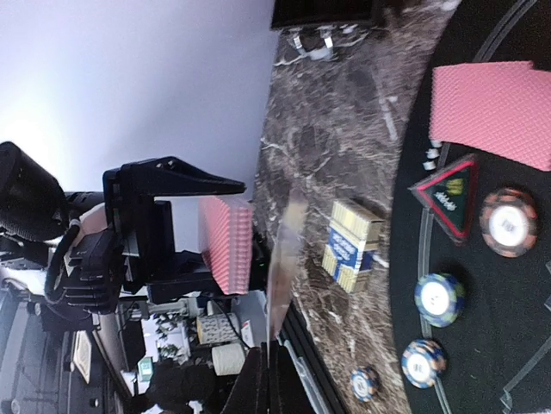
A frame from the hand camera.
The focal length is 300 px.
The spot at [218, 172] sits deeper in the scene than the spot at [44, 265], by 45 cm.
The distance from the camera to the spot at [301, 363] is 45 cm.
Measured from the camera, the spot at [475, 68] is 17 cm away.
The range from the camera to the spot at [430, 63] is 20 cm.
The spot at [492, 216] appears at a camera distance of 16 cm.
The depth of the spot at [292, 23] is 38 cm.
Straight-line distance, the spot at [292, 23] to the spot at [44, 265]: 45 cm.
